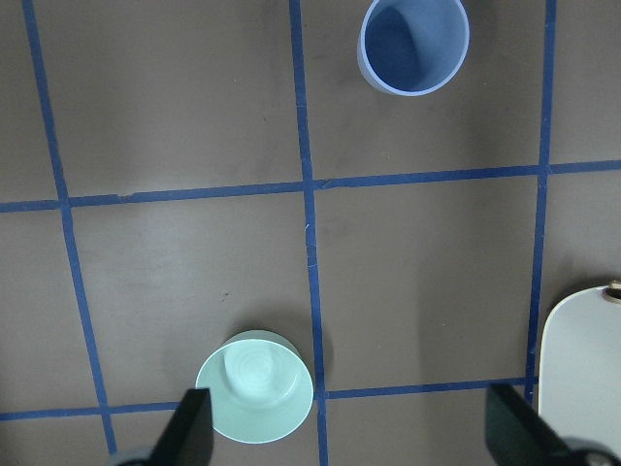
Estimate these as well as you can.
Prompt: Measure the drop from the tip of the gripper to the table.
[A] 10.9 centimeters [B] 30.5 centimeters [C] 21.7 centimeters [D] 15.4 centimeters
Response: B

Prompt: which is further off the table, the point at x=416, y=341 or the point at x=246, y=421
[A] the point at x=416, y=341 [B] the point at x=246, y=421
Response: B

